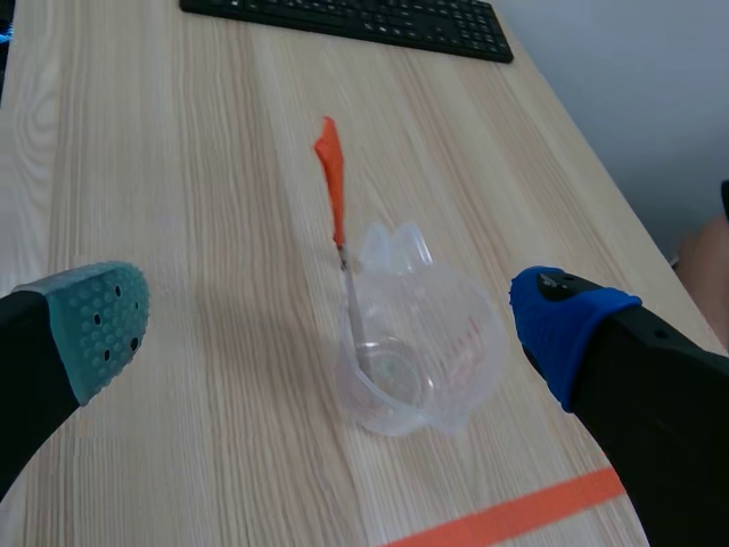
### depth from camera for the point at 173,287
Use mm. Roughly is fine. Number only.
299

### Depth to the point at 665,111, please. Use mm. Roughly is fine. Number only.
692

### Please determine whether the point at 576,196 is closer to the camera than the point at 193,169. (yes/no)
No

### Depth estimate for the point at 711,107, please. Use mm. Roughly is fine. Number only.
666

